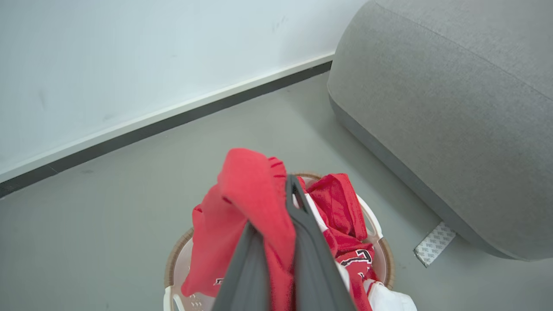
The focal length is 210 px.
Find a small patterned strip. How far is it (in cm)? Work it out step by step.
Pixel: (434, 243)
Edge pixels: (426, 236), (442, 251)
Size in the image = sqrt((442 - 426)^2 + (251 - 236)^2) = 22 px
Real size: about 4.5 cm
Distance from the camera = focal length * real size / size in the image = 210 * 4.5 / 22 = 43.0 cm
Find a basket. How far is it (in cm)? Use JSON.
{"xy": [375, 226], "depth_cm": 31.3}
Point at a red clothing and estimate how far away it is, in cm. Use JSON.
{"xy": [246, 186], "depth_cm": 8.0}
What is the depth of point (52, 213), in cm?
46.1
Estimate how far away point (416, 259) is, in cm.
44.5
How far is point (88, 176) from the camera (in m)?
0.519
